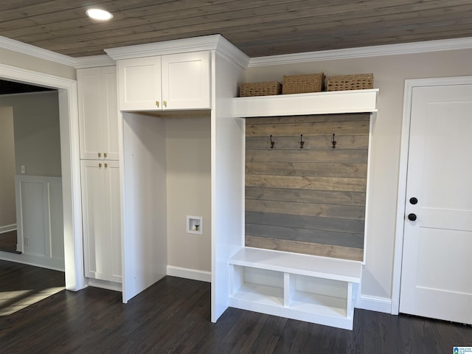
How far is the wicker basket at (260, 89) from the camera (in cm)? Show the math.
Edge pixels: (239, 90), (281, 87)
Real size ≈ 38.3 cm
Size in pixels = √((281 - 239)² + (90 - 87)²) = 42 px
Focal length ≈ 330 px
Depth = focal length · real size / size in pixels = 330 · 38.3 / 42 = 300.9 cm
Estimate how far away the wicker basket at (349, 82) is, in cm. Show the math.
Edge pixels: (326, 83), (373, 80)
Real size ≈ 38.7 cm
Size in pixels = √((373 - 326)² + (83 - 80)²) = 47 px
Depth = focal length · real size / size in pixels = 330 · 38.7 / 47 = 271.7 cm
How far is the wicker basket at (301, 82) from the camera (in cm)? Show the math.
Edge pixels: (282, 85), (325, 81)
Real size ≈ 37.1 cm
Size in pixels = √((325 - 282)² + (85 - 81)²) = 43 px
Depth = focal length · real size / size in pixels = 330 · 37.1 / 43 = 284.7 cm
